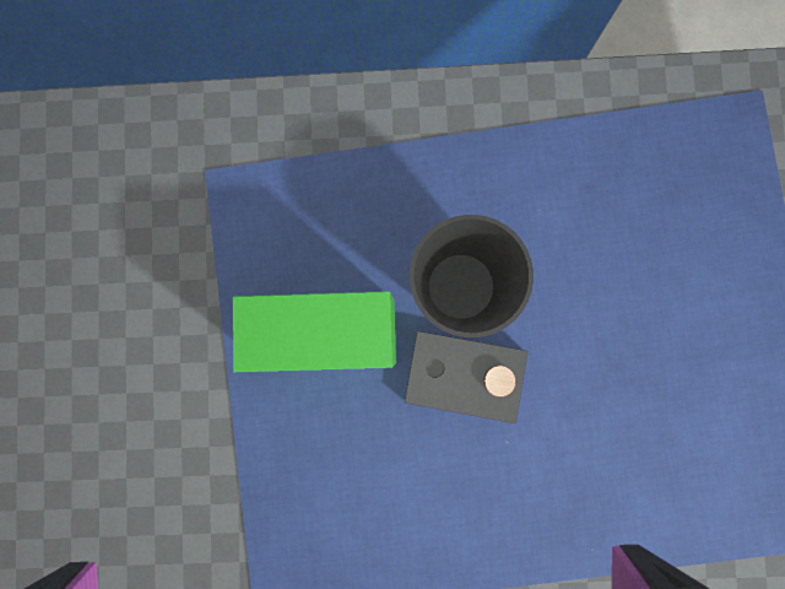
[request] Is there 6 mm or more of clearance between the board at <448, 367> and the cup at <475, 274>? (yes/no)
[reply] yes
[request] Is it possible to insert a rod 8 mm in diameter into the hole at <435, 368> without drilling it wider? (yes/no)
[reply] yes
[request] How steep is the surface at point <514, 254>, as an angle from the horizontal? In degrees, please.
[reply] 81
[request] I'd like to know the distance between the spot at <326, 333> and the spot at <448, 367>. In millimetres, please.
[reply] 110
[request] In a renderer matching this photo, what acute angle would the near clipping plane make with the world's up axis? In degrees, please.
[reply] 85
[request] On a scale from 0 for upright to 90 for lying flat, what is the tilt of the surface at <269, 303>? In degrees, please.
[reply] 90
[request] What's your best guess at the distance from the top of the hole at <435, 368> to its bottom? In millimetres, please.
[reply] 8
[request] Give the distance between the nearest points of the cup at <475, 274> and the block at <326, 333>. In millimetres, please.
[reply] 13
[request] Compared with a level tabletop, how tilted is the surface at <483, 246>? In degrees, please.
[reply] 82
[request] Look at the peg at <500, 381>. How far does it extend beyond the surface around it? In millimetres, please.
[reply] 9
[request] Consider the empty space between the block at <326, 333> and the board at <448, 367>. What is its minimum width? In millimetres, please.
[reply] 12
